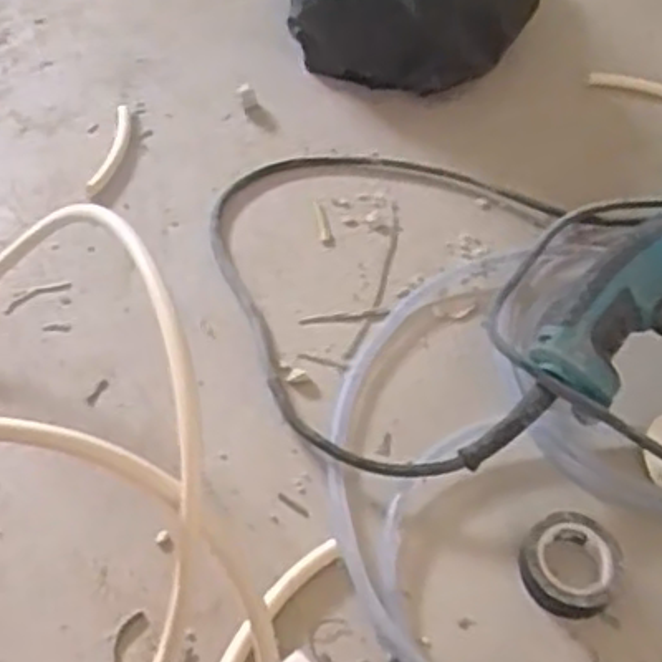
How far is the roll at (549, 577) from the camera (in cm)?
56.1
